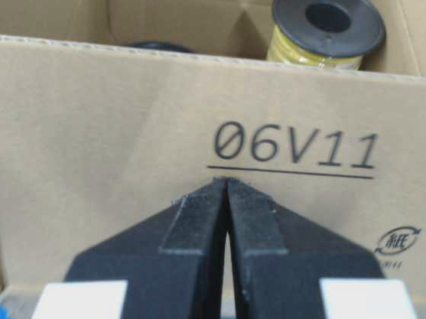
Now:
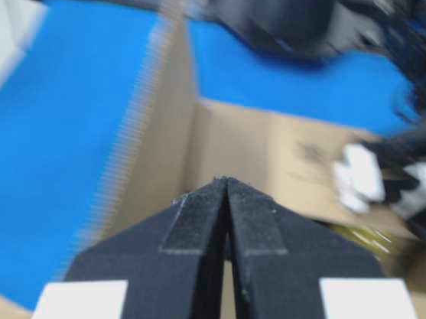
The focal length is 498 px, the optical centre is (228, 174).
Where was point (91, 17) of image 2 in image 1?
out of view
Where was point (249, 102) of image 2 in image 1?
out of view
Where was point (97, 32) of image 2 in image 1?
out of view
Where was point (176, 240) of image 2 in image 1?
on the gripper
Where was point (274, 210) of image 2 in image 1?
on the gripper
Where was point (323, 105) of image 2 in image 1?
out of view
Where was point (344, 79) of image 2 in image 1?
out of view
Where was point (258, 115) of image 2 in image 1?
out of view
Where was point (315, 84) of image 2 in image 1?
out of view
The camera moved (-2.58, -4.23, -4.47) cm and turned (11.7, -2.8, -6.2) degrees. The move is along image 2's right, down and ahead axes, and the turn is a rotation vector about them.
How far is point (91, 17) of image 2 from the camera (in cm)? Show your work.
Same point in image 1: out of view, so can't triangulate
Estimated depth ≈ 57.5 cm
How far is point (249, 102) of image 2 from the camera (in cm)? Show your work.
Same point in image 1: out of view, so can't triangulate
Estimated depth ≈ 50.7 cm
